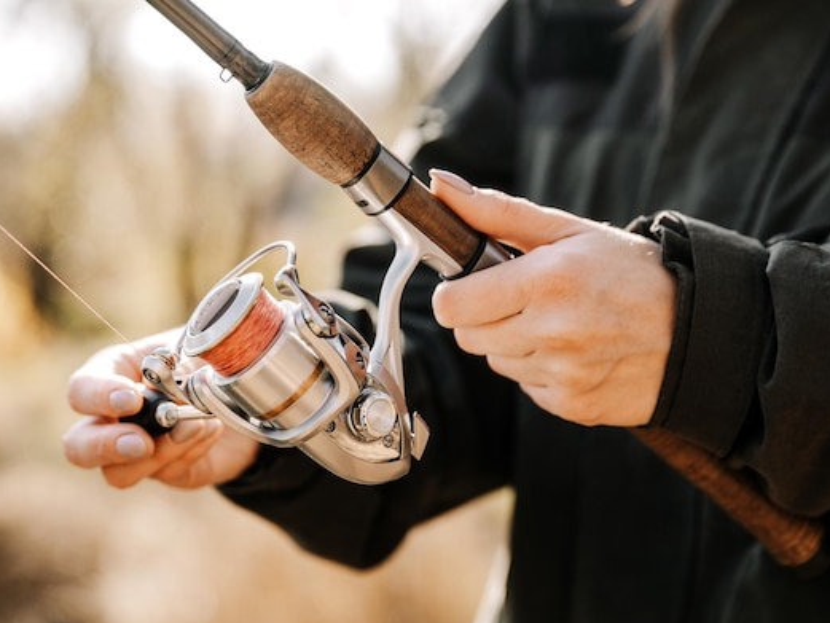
I'd like to know the distance between the spinning reel seen at (x=293, y=370) and the surface at (x=634, y=168). Use a full sentence.
=> Going straight from the spinning reel seen at (x=293, y=370) to the surface at (x=634, y=168) covers 26.3 centimeters.
What's the depth of the spinning reel in this frame? Use a full sentence.
=> In this image, the depth of the spinning reel is roughly 58.9 centimeters.
Judge whether the surface at (x=779, y=16) lies more than 50 centimeters away from the camera.
=> yes
Please report the distance between the lens and the surface at (x=327, y=421). Use a full sentence.
=> Relative to the camera, the surface at (x=327, y=421) sits at a depth of 59.0 centimeters.
At what distance from the camera does the surface at (x=650, y=523) appear? Use a full sentence.
=> The camera sees the surface at (x=650, y=523) at a depth of 74.8 centimeters.
What is the distance between the camera and the surface at (x=634, y=168)? Use a full sentence.
=> From the viewpoint of this photo, the surface at (x=634, y=168) is 77.6 centimeters away.
